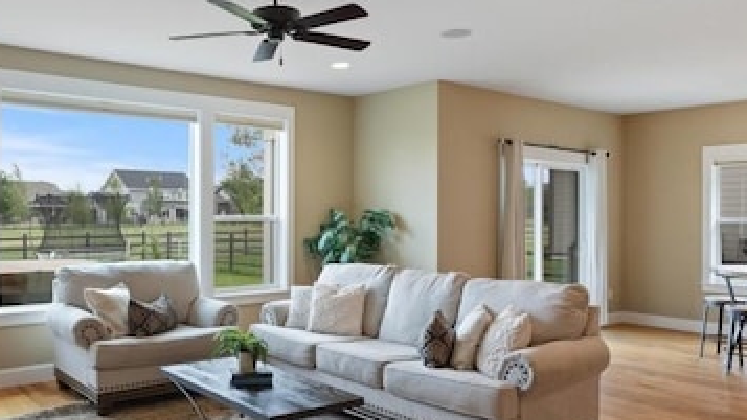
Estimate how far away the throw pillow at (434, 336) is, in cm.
365.2
